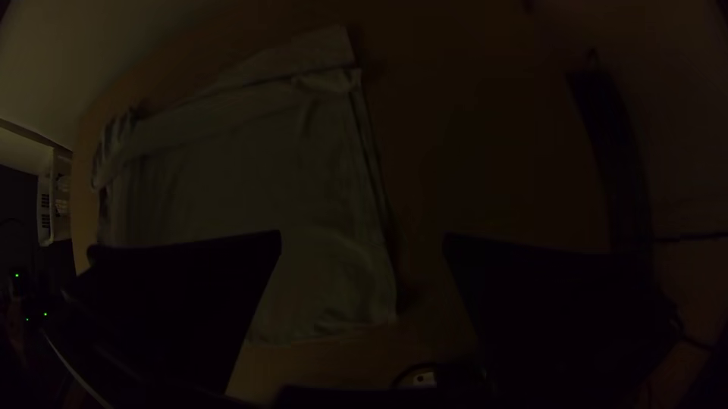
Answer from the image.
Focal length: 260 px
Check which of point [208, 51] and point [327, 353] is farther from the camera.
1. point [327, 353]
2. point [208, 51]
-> 2.
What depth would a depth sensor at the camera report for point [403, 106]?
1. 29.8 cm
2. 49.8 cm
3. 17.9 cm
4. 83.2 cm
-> 1.
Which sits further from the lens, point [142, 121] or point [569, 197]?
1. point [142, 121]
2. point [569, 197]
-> 1.
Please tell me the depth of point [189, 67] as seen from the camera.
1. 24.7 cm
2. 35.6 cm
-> 2.
